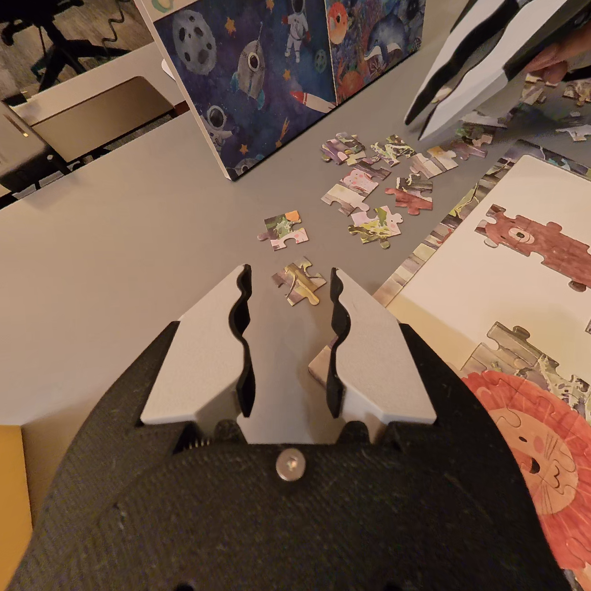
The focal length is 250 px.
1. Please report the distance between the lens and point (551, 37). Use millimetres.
Somewhere near 157 mm.
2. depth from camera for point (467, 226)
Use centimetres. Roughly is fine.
Roughly 21 cm from the viewpoint.
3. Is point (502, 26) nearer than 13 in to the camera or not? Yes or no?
yes
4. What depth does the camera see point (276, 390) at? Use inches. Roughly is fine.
7 in from the camera.
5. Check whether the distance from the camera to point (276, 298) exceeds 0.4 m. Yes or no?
no
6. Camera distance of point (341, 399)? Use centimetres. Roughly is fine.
About 7 cm.
